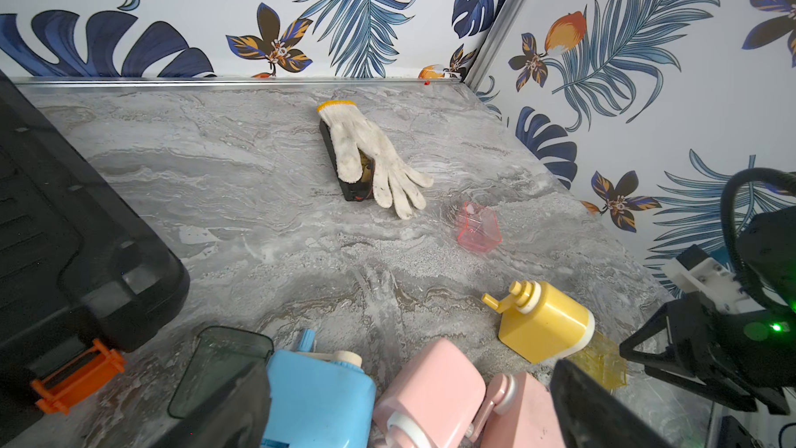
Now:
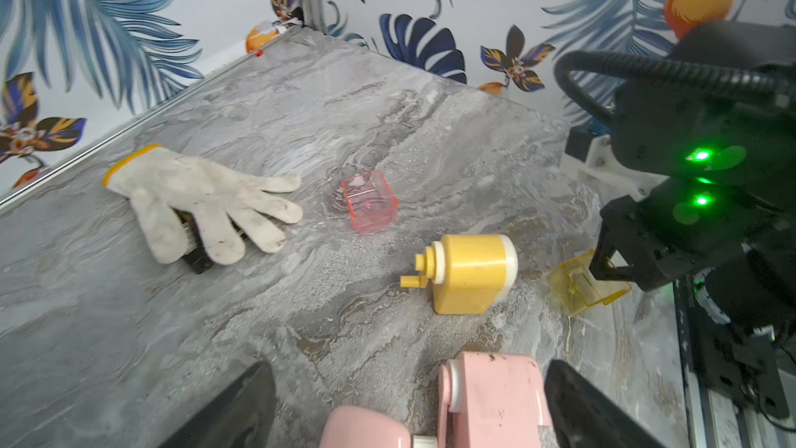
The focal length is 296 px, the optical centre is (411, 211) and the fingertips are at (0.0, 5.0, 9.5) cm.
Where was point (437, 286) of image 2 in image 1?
[516, 316]
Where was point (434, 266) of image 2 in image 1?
[528, 296]
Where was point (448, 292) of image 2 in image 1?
[525, 325]
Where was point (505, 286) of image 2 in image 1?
[572, 348]
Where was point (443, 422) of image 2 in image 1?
[486, 415]
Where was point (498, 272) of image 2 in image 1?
[575, 332]
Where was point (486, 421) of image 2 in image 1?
[532, 428]
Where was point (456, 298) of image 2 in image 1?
[525, 334]
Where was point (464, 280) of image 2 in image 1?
[547, 320]
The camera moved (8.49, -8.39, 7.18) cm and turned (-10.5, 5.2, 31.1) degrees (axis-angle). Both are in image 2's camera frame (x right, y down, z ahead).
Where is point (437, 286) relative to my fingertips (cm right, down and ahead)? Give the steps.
Match in image 1: (516, 316)
Lens distortion: small
Corrected for the turn = (516, 316) rotated by (10.5, -5.2, -31.1) degrees = (508, 201)
Parallax in y = 201 - 286 = -85 px
Pixels from centre = 201 - 211 = -10 px
Depth = (focal length × move down - pixels from centre × move ahead) / parallax = (296 × (-8.39) - (-10) × 7.18) / (-85) = (-2483.44 - (-71.8)) / (-85) = -2411.64 / (-85) = 28.4 cm
Right of the camera ≈ 2.5 cm
Down from the camera ≈ 6.8 cm
Offset = (right, down, depth) - fingertips = (2.5, 6.8, 28.4) - (0.0, 5.0, 9.5) = (2.5, 1.8, 18.9) cm
Would closing now pinch that exact spot? no
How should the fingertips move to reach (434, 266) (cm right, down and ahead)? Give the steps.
Match in image 1: (528, 296)
Lens distortion: small
Corrected for the turn = (528, 296) rotated by (10.5, -5.2, -31.1) degrees = (509, 179)
Parallax in y = 179 - 266 = -87 px
Pixels from centre = 179 - 211 = -32 px
Depth = (focal length × move down - pixels from centre × move ahead) / parallax = (296 × (-8.39) - (-32) × 7.18) / (-87) = (-2483.44 - (-229.76)) / (-87) = -2253.68 / (-87) = 25.9 cm
Right of the camera ≈ 2.0 cm
Down from the camera ≈ 4.5 cm
Offset = (right, down, depth) - fingertips = (2.0, 4.5, 25.9) - (0.0, 5.0, 9.5) = (2.0, -0.5, 16.4) cm
Would closing now pinch that exact spot? no
